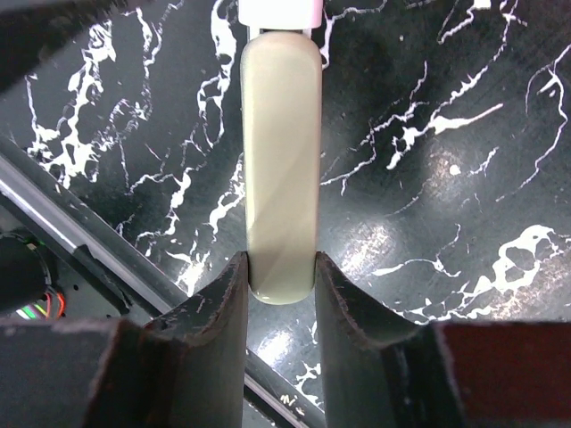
Input: The spot at pixel <54, 285> is how far from the camera?
Output: roughly 0.32 m
Input: I'd like the distance from the camera to the spot at pixel <285, 384>.
Output: roughly 0.29 m
Input: The spot at pixel <220, 182> is how far from the camera?
Output: roughly 0.24 m
Input: In this picture, how far from the camera is the spot at pixel <88, 317>?
Output: roughly 0.32 m
Input: Do you think the spot at pixel <471, 92> or the spot at pixel <233, 158> is closer to the camera?
Output: the spot at pixel <471, 92>
Input: distance camera the spot at pixel <233, 244>
Output: roughly 0.25 m
Input: The spot at pixel <285, 384> from the spot at pixel <233, 244>, distance?
Output: roughly 0.13 m
